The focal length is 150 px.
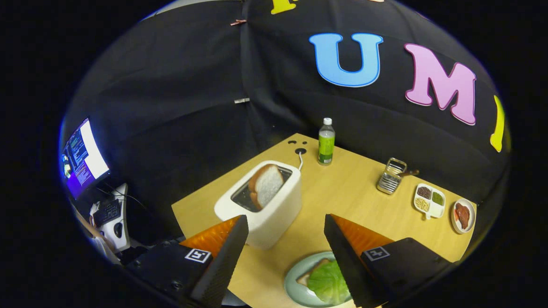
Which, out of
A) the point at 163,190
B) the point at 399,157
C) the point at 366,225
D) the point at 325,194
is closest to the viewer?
the point at 366,225

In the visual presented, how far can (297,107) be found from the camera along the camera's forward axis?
81.1cm

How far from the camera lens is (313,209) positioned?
0.427 meters

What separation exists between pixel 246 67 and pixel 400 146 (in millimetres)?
976

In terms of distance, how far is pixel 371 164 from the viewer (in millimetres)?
565

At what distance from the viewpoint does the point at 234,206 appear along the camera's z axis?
273 millimetres

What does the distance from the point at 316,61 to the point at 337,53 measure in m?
0.119

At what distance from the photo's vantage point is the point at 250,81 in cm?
86.4

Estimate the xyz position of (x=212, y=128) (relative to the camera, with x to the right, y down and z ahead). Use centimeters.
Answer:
(-36.2, -17.3, 84.2)

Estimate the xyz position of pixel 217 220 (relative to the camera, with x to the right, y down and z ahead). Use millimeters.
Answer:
(-188, 243, 435)

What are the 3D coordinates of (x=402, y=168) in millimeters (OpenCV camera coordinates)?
(453, 56, 406)

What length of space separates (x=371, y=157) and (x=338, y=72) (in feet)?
1.561

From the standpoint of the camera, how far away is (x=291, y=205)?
1.107 ft

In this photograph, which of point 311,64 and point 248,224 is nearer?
point 248,224

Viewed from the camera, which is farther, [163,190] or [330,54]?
[163,190]

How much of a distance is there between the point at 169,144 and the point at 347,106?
909mm

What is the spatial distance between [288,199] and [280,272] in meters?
0.225

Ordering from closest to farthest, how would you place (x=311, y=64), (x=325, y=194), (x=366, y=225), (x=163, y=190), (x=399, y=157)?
(x=366, y=225) → (x=325, y=194) → (x=399, y=157) → (x=311, y=64) → (x=163, y=190)

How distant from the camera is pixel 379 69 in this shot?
1.303 feet

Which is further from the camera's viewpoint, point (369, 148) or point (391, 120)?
point (369, 148)

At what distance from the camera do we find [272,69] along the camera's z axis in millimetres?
771

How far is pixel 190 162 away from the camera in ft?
2.636

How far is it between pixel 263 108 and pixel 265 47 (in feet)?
1.510
